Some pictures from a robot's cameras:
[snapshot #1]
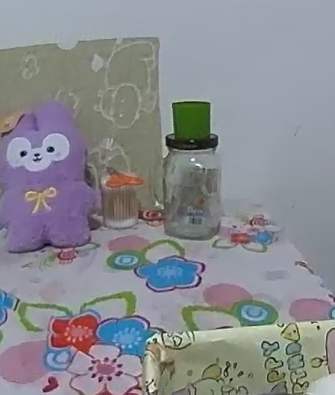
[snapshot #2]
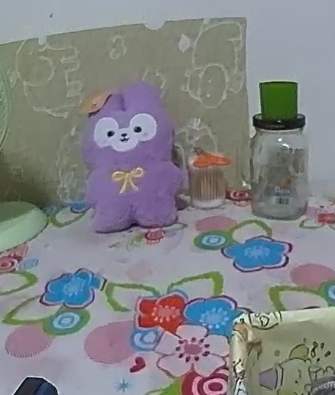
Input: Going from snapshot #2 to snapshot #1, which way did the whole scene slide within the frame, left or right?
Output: left
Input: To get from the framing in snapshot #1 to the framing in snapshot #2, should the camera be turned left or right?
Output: left
